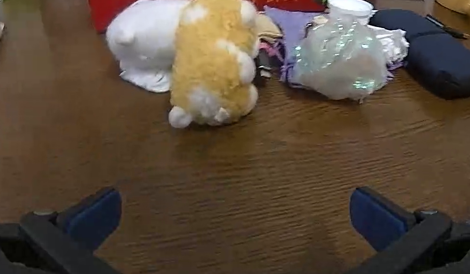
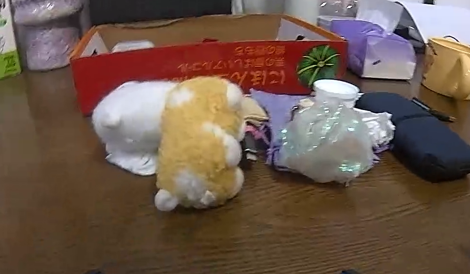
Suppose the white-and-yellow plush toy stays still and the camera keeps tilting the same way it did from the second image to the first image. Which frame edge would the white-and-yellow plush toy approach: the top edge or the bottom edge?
the top edge

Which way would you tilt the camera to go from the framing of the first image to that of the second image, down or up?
up

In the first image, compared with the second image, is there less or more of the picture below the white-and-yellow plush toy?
more

